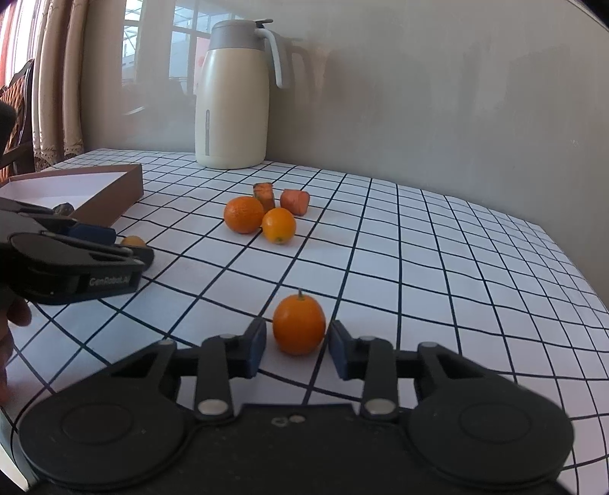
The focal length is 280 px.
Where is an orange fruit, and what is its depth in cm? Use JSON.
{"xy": [299, 320], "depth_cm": 13.9}
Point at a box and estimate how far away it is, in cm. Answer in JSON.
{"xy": [100, 193], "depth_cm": 24.4}
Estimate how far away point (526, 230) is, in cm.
39.1
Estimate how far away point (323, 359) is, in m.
0.161
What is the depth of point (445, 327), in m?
0.192
